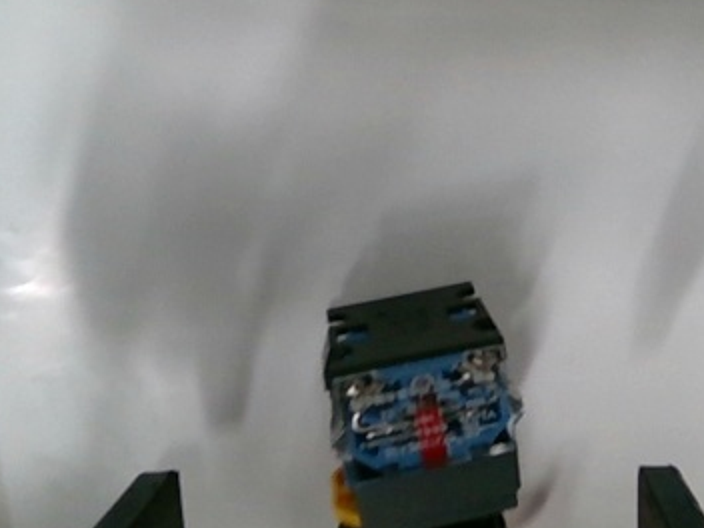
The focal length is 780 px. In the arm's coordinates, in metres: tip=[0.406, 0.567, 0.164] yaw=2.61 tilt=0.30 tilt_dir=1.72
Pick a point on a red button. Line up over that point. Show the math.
Red button: pixel (433, 457)
Where the gripper would land: (411, 482)
Offset right in the image ≈ 0.003 m
Offset up in the image ≈ 0.015 m
Image right, in the arm's axes = (cos(yaw), sin(yaw)) = (cos(2.61), sin(2.61)) = (-0.862, 0.507)
Image up, in the arm's axes = (-sin(yaw), cos(yaw)) = (-0.507, -0.862)
Move = offset right × image right + offset up × image up = 0.003 × (-0.862, 0.507) + 0.015 × (-0.507, -0.862) = (-0.010, -0.011) m
Goal = tip + move = (0.406, 0.567) + (-0.010, -0.011) = (0.396, 0.556) m
Length of the move = √((-0.010)² + (-0.011)²) = 0.015 m
Lined up before moving (within 0.02 m)? 0.015 < 0.02, so yes
